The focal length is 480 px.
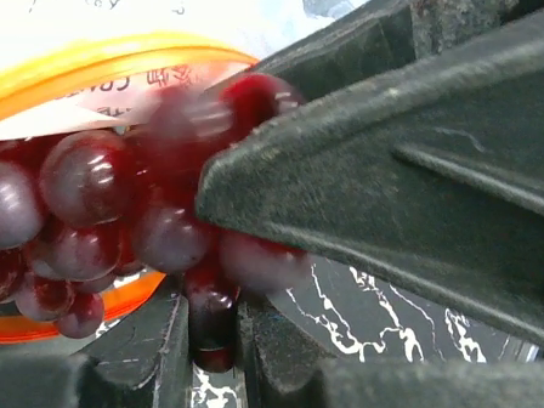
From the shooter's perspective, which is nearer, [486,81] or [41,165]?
[486,81]

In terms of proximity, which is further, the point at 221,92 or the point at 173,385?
the point at 221,92

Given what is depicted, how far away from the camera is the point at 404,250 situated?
0.083 m

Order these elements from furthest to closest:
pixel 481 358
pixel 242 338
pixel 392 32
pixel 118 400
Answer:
pixel 481 358 → pixel 392 32 → pixel 242 338 → pixel 118 400

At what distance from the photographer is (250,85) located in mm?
100

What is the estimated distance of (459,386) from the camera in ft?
0.110

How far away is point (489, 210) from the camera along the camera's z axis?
78 millimetres

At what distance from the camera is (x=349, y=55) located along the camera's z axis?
0.113m

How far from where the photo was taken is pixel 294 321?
0.308 m

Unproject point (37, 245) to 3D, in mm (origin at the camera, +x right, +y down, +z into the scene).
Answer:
(-56, 10, 109)

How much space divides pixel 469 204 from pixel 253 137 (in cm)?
3.5

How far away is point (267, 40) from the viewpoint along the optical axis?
36.1 cm

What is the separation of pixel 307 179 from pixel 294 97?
1.08 inches

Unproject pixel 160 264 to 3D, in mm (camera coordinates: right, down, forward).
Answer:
(-24, 13, 102)

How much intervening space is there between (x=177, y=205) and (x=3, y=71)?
45mm

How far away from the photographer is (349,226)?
8.0 centimetres

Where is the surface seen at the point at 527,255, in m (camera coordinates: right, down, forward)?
(0.042, 0.009, 0.082)

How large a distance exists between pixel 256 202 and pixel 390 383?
1.85 inches

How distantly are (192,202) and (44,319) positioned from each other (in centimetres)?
6.3

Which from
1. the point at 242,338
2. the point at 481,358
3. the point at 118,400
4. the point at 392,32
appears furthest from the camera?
the point at 481,358

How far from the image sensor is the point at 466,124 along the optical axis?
0.069 metres

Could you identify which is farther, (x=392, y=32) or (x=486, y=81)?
(x=392, y=32)
